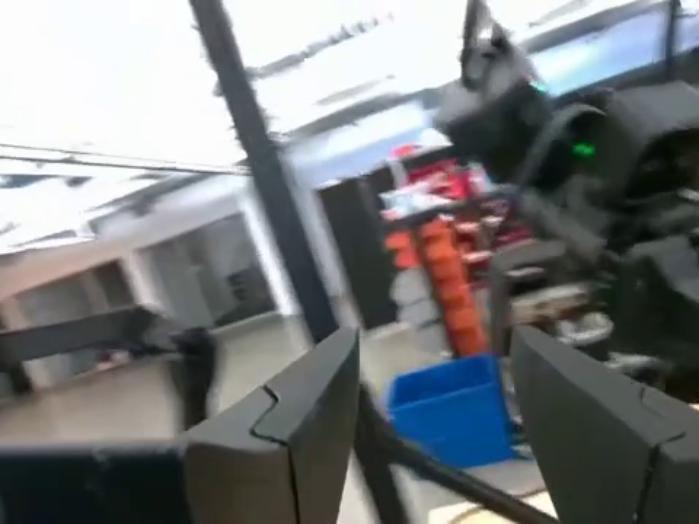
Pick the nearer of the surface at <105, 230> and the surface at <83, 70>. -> The surface at <83, 70>
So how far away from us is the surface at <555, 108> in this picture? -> ~0.27 m
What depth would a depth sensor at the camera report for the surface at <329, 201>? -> ~4.73 m
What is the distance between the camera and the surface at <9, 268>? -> ~5.34 m
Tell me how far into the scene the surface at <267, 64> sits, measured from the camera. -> ~4.24 m
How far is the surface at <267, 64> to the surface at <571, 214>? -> ~4.42 m
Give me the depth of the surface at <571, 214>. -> ~0.25 m
